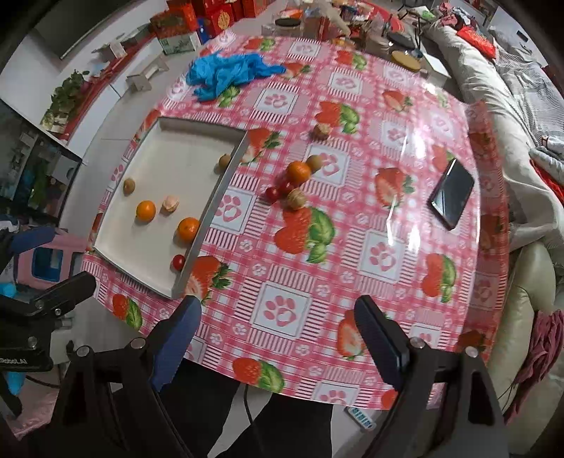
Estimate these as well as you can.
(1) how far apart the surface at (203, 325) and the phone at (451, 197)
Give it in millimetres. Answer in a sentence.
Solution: The surface at (203, 325) and the phone at (451, 197) sit about 505mm from each other.
